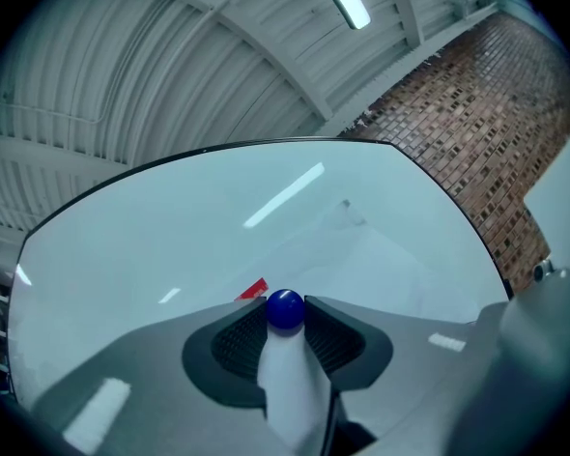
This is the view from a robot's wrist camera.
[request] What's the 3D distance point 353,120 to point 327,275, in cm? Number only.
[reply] 145.1
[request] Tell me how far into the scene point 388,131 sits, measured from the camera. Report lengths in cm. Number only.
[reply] 84.2
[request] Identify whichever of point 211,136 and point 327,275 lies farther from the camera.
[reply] point 211,136
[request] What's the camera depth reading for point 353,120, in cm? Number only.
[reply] 103.2
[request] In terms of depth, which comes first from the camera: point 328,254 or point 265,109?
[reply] point 328,254
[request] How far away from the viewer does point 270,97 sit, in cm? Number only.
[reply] 101.9
